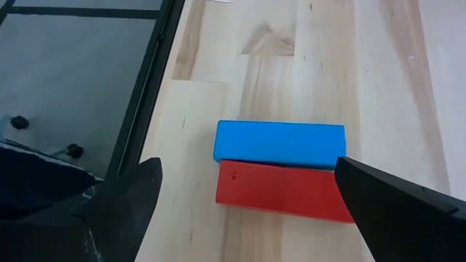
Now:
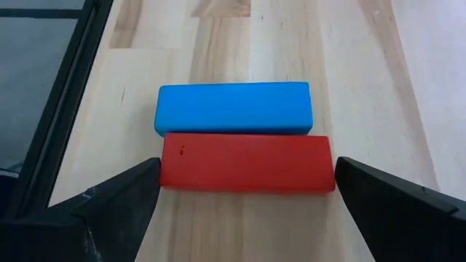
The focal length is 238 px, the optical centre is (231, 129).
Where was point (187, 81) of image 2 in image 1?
[237, 113]
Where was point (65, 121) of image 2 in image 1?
[137, 141]
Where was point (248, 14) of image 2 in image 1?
[292, 54]
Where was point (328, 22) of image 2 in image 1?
[364, 65]
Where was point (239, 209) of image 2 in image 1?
[278, 228]
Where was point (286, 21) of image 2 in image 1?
[326, 62]
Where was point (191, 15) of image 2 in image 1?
[242, 52]
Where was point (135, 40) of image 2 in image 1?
[194, 72]
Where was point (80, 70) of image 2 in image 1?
[148, 97]
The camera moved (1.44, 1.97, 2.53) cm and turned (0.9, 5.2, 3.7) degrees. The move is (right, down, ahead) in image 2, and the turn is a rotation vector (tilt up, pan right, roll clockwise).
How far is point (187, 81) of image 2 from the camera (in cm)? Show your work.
Match in image 1: (237, 113)
Lens distortion: small
Without the rotation = (237, 113) rotated by (-0.9, -5.2, -3.7) degrees = (214, 117)
Shift in y = 117 - 81 = 36 px
Pixels from centre = 117 - 129 = -12 px
Depth = (focal length * move down - pixels from centre * move ahead) / shift = (238 * 1.97 - (-12) * 2.53) / 36 = (468.86 - (-30.36)) / 36 = 499.22 / 36 = 13.9 cm
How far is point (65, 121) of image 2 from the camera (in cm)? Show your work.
Match in image 1: (137, 141)
Lens distortion: small
Without the rotation = (137, 141) rotated by (-0.9, -5.2, -3.7) degrees = (112, 152)
Shift in x = 112 - 65 = 47 px
Pixels from centre = 112 - 231 = -119 px
Depth = (focal length * move right - pixels from centre * move ahead) / shift = (238 * 1.44 - (-119) * 2.53) / 47 = (342.72 - (-301.07)) / 47 = 643.79 / 47 = 13.7 cm
